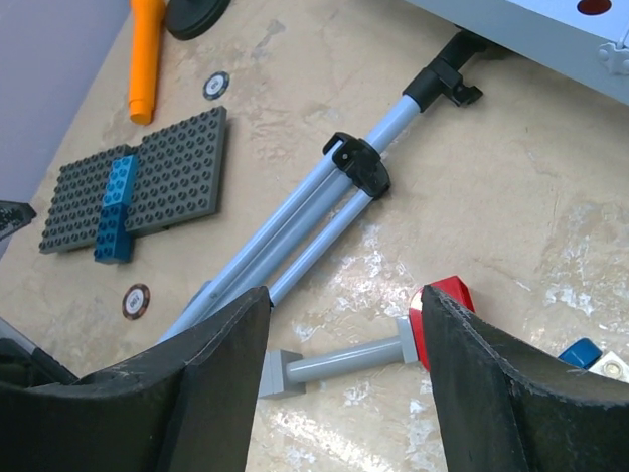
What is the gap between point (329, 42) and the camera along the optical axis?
1.540 ft

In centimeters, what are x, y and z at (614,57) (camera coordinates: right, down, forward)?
(14.7, -8.8, 20.4)

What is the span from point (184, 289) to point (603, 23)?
1.349ft

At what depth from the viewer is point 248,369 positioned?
4.63 inches

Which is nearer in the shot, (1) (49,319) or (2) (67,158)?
(1) (49,319)

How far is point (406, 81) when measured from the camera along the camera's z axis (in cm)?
39.8

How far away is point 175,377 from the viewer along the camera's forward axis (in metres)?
0.08

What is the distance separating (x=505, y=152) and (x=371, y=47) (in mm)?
188

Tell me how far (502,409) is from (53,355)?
1.897 feet

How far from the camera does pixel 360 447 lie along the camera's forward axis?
30.7 cm

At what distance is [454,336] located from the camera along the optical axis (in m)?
0.10

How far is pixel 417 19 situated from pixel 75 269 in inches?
19.35

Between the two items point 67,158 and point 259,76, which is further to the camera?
point 67,158

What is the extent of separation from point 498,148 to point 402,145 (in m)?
0.08

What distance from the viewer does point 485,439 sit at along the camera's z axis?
7.9cm

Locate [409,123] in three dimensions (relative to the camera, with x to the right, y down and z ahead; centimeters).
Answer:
(8.4, -9.9, 38.0)

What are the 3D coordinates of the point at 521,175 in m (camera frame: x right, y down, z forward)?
(0.154, -0.045, 0.313)

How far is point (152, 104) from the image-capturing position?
588 mm

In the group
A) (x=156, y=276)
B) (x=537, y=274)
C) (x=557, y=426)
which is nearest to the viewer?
(x=557, y=426)

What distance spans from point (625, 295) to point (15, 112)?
81.5 cm

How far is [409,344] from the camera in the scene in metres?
0.28

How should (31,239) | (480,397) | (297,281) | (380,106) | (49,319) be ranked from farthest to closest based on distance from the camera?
(31,239)
(49,319)
(380,106)
(297,281)
(480,397)
